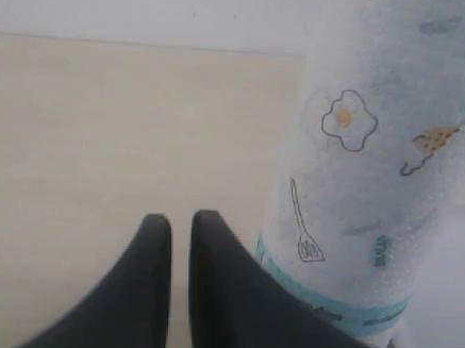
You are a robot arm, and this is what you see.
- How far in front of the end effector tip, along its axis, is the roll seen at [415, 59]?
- 8.3 centimetres
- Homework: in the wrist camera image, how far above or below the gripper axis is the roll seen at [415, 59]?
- up: 3.1 centimetres
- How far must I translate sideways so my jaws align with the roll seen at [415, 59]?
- right: 8.1 centimetres
